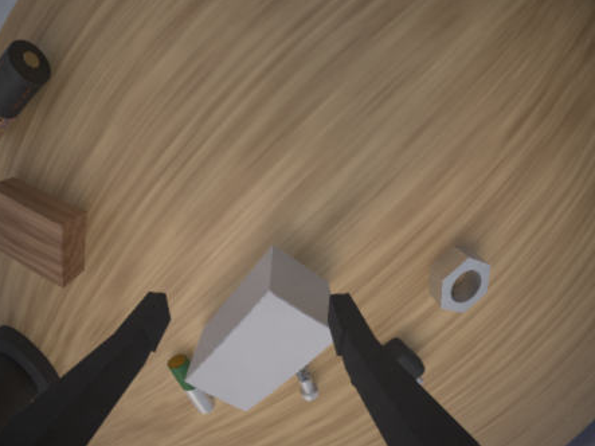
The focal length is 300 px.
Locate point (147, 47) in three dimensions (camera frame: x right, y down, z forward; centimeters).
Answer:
(-7.2, -8.4, 11.2)

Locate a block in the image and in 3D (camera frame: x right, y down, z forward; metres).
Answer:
(262,332), at (-0.014, 0.044, 0.112)

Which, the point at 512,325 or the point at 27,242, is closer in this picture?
the point at 27,242

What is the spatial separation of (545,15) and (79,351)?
16.09 inches

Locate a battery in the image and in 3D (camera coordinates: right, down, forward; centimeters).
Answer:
[196, 395], at (-6.6, 11.7, 16.7)

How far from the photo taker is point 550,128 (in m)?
0.131

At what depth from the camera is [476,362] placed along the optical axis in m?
0.189

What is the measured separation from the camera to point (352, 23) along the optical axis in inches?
4.46

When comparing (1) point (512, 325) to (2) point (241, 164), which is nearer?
(2) point (241, 164)

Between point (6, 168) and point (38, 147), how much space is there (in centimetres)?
4.0

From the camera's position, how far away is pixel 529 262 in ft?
0.529

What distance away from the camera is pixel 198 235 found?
0.144 meters

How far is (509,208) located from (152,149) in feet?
0.662

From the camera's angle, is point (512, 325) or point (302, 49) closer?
point (302, 49)

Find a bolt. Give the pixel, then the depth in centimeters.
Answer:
(308, 387), 17.0 centimeters

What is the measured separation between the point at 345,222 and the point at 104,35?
0.160 m

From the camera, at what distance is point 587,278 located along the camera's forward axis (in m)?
0.175

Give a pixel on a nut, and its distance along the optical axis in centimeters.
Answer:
(468, 284), 15.4 centimeters

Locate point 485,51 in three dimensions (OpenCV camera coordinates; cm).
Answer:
(10.2, -9.0, 11.7)

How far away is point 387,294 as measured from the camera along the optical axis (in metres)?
0.160

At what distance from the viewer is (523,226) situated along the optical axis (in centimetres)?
15.2
